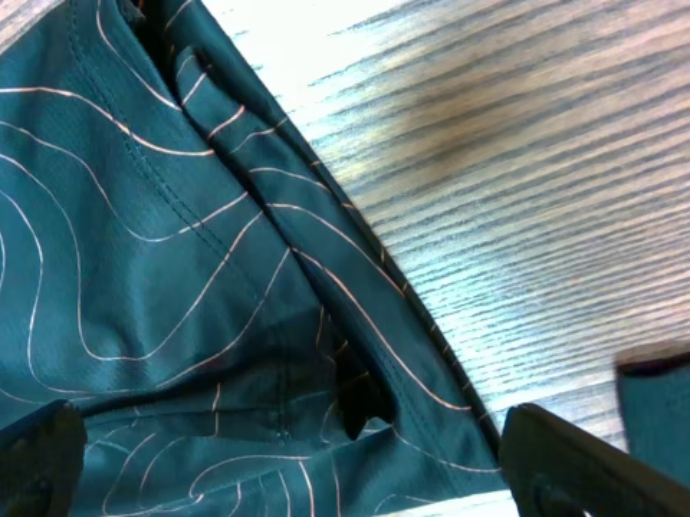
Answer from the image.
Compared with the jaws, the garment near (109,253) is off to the left.
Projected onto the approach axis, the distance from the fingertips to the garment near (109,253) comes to 58 mm.
